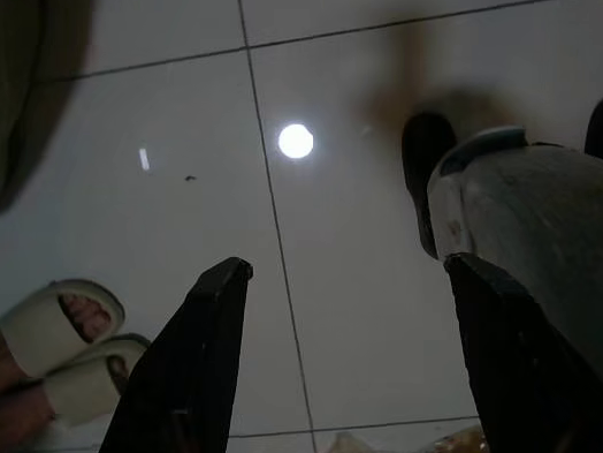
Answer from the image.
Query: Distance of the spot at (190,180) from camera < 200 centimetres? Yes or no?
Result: yes
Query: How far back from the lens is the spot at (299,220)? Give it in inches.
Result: It's roughly 25.8 inches from the lens.
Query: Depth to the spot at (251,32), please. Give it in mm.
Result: 594 millimetres.
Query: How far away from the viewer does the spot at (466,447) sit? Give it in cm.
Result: Close to 75.1 centimetres.
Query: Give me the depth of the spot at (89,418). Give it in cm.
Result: 73.7 centimetres, roughly.
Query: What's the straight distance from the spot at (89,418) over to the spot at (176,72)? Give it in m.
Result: ~0.536 metres
